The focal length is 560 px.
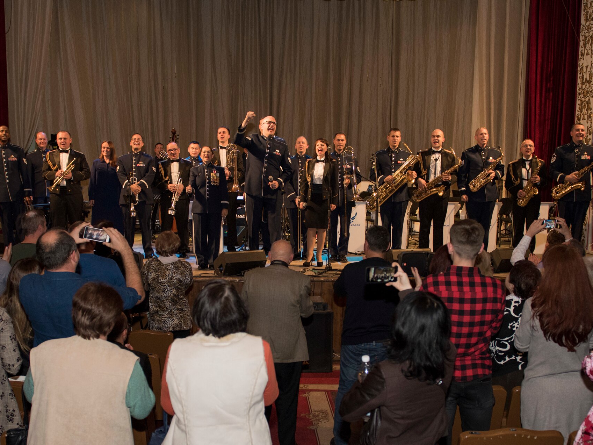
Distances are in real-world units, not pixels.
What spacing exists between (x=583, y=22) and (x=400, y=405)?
31.8 ft

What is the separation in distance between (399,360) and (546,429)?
1.20 metres

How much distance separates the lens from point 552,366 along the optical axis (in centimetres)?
270

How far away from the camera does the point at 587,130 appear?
366 inches

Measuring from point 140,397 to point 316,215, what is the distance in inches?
180

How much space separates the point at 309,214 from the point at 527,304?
390 cm

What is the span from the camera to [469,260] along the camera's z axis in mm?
2715

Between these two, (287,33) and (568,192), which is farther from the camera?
(287,33)

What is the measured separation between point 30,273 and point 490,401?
8.41 feet

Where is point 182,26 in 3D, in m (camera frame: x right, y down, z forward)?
(-2.23, -3.84, 10.79)

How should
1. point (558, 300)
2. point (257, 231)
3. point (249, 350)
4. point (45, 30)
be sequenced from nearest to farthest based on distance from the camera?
1. point (249, 350)
2. point (558, 300)
3. point (257, 231)
4. point (45, 30)

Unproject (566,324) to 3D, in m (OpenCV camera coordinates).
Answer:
(1.26, 0.48, 2.63)

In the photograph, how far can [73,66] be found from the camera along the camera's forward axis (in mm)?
10497

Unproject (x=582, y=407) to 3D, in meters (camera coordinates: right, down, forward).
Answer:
(1.35, 0.87, 2.67)

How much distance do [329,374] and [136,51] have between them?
8086 millimetres

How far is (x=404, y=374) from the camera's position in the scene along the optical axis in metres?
1.95

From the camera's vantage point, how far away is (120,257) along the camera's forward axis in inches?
176

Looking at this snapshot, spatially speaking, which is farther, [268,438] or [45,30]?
[45,30]

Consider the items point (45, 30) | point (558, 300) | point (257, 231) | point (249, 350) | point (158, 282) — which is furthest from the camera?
point (45, 30)

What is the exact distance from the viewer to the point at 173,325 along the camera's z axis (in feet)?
13.5

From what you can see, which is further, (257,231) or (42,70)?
(42,70)

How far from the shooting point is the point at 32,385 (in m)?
2.15

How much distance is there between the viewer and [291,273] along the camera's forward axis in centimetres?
327
